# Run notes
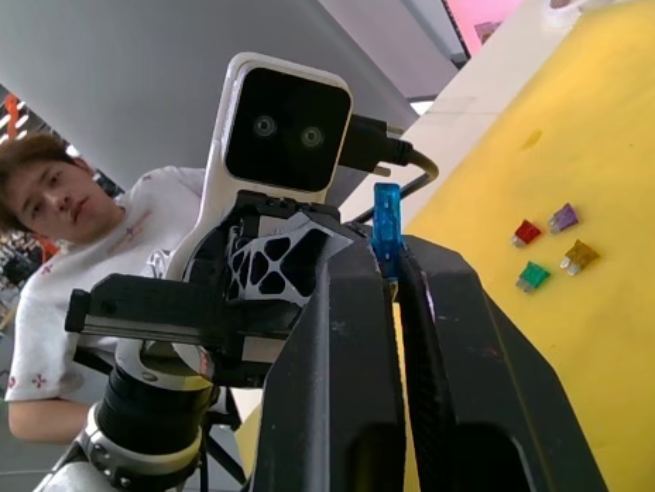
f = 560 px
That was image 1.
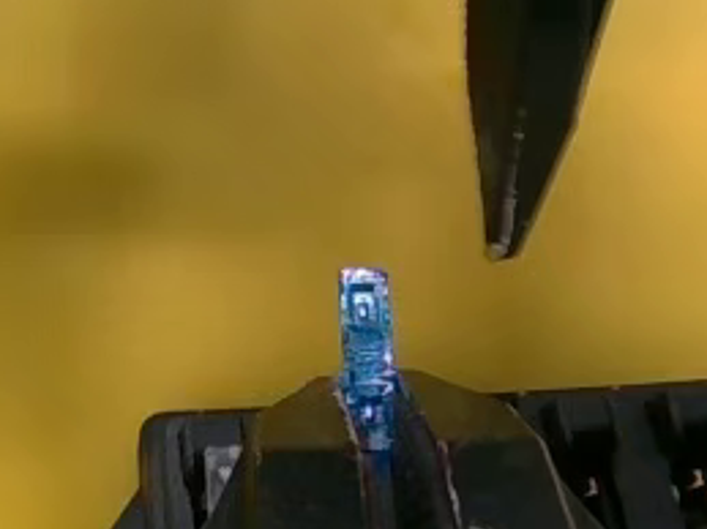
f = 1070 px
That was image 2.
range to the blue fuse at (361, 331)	3.8 in
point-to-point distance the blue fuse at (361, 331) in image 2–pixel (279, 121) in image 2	4.1 in
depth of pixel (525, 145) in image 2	5.7 in
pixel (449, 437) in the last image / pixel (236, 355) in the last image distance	3.6 in
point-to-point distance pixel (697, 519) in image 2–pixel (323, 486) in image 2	3.4 in
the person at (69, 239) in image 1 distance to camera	39.1 in
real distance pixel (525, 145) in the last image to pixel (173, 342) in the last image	2.4 in
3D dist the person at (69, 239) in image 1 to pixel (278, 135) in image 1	35.8 in
